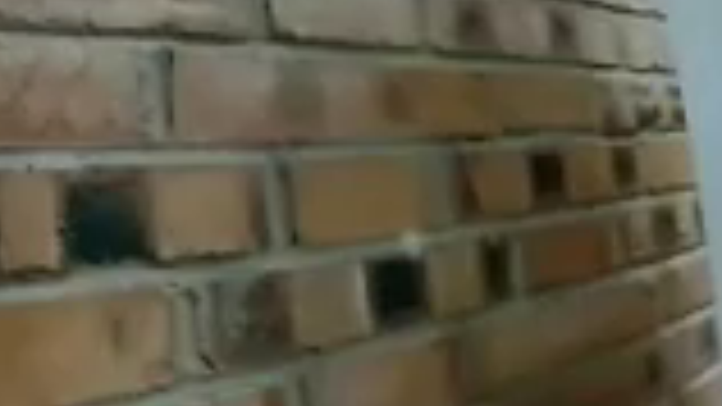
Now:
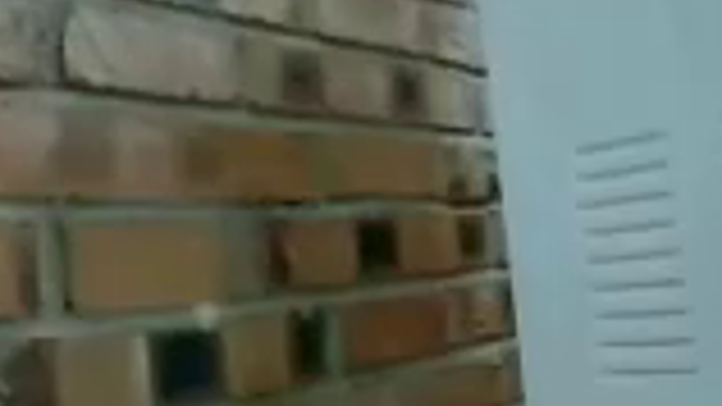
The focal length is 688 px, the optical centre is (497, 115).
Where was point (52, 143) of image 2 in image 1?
[270, 92]
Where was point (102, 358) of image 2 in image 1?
[327, 285]
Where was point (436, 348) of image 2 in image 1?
[602, 270]
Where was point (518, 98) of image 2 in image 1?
[700, 24]
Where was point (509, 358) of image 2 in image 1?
[675, 273]
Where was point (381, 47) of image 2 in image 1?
out of view
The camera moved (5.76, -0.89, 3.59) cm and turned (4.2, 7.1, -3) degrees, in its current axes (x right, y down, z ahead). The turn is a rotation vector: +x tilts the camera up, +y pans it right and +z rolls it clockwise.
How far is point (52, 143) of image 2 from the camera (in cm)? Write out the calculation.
Match in image 1: (270, 92)
Lens distortion: too large to triangulate
Depth ≈ 32.1 cm
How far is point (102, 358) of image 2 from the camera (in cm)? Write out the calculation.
Match in image 1: (327, 285)
Lens distortion: too large to triangulate
Depth ≈ 31.8 cm
